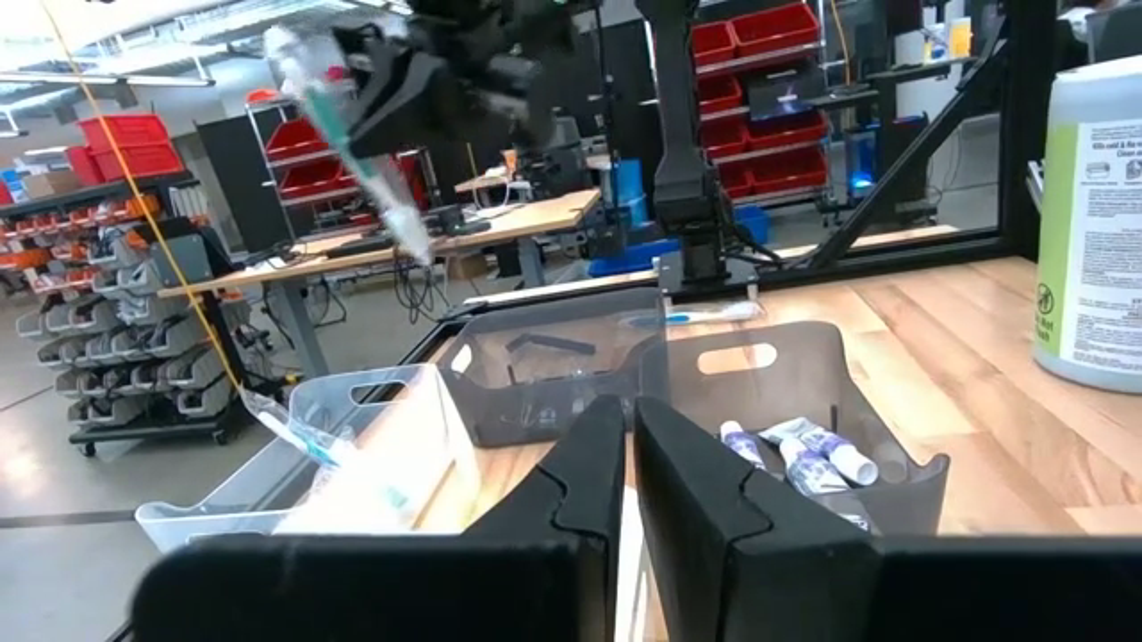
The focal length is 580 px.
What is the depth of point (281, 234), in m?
5.04
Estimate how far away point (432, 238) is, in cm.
214.8
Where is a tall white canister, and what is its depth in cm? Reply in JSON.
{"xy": [1089, 302], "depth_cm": 38.9}
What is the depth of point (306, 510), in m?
0.32
